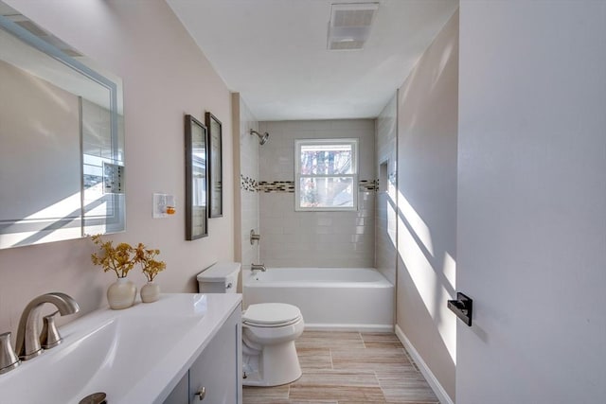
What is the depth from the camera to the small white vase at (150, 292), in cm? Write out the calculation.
Edges: (150, 281), (150, 303)
Actual span across the line of sight ~ 9.2 cm
Span in the image = 303 - 281 = 22 px
Focal length ~ 290 px
Distance = focal length * actual span / span in the image = 290 * 9.2 / 22 = 121.3 cm
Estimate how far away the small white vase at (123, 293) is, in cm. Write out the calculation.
Edges: (121, 278), (121, 309)
Actual span across the line of sight ~ 12.2 cm
Span in the image = 309 - 278 = 31 px
Distance = focal length * actual span / span in the image = 290 * 12.2 / 31 = 114.1 cm
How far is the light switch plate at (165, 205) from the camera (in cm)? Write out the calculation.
Edges: (164, 193), (164, 217)
Actual span across the line of sight ~ 12.7 cm
Span in the image = 217 - 193 = 24 px
Distance = focal length * actual span / span in the image = 290 * 12.7 / 24 = 153.5 cm
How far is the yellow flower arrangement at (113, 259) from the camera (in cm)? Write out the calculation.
Edges: (90, 256), (135, 256)
Actual span across the line of sight ~ 17.2 cm
Span in the image = 135 - 90 = 45 px
Distance = focal length * actual span / span in the image = 290 * 17.2 / 45 = 110.8 cm
